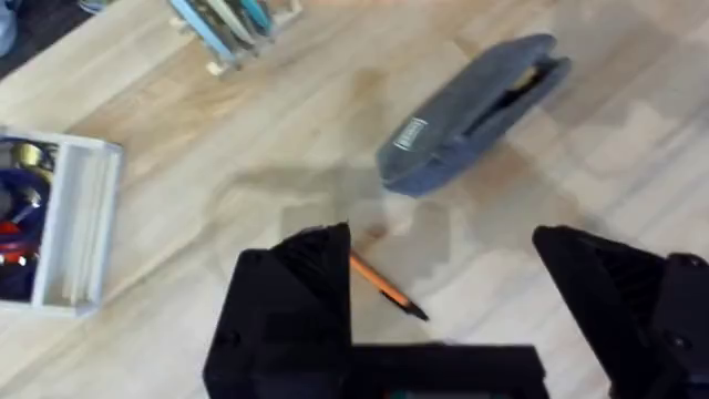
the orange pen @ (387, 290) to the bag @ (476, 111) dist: 219 mm
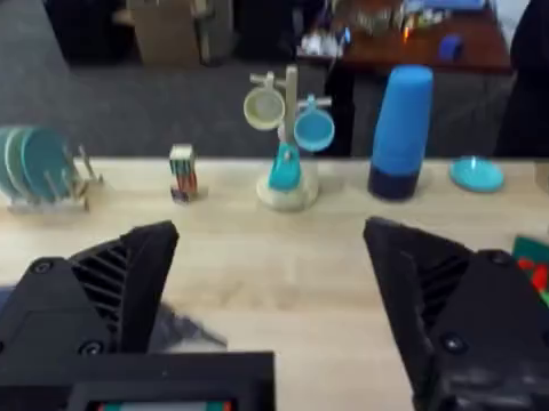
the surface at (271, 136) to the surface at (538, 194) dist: 1851 mm
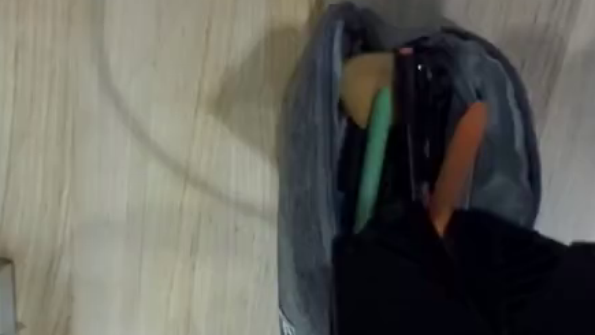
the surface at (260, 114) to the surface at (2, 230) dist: 183 mm
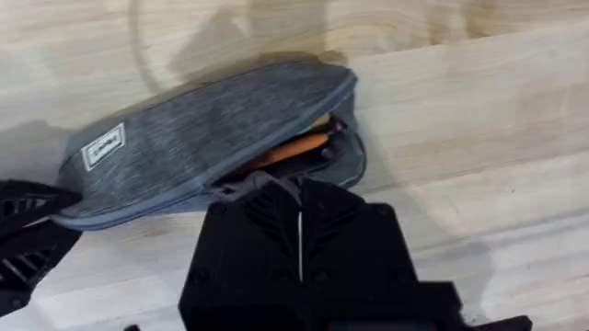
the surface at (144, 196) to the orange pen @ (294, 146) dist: 110 mm
